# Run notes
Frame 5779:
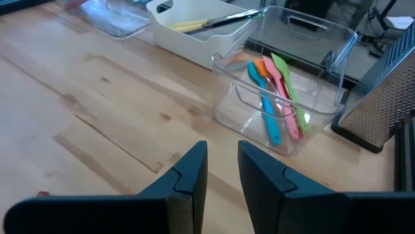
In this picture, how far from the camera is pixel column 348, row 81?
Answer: Roughly 42.3 centimeters.
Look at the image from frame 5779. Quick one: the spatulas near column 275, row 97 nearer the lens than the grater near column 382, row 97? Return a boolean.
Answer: True
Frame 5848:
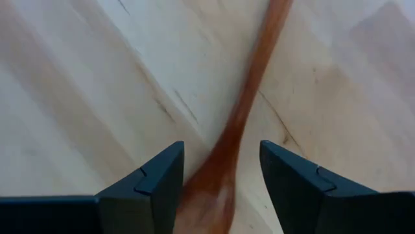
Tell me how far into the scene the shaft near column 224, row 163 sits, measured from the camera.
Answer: Roughly 13.3 centimeters.
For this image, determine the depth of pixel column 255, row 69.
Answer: Roughly 12.7 centimeters.
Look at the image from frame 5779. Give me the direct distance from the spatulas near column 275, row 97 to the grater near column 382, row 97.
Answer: Roughly 16.4 centimeters.
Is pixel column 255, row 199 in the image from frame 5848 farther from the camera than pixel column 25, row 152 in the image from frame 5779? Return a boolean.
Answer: False
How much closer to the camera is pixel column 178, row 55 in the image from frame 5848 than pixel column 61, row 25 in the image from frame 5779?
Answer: 36.5 centimeters.
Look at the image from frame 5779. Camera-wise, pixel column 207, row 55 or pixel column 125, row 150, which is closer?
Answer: Pixel column 125, row 150.
